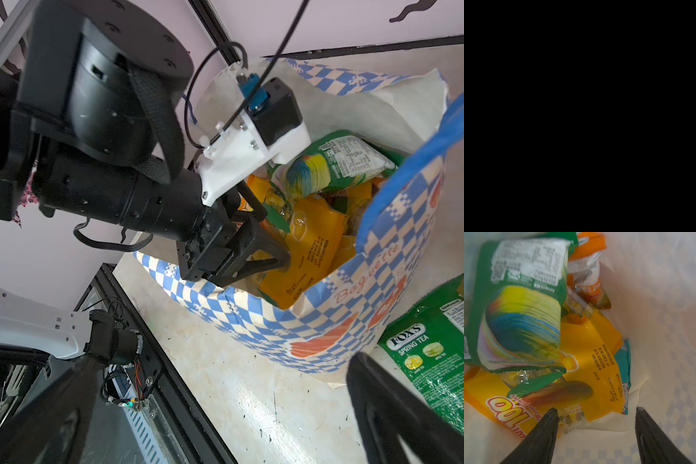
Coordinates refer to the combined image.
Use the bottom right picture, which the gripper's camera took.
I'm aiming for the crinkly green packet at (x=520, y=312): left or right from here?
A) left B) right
A
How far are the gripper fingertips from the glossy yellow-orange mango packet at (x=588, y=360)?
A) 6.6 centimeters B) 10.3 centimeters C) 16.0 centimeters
A
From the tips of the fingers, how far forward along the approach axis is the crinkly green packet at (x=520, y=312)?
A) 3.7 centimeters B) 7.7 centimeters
A
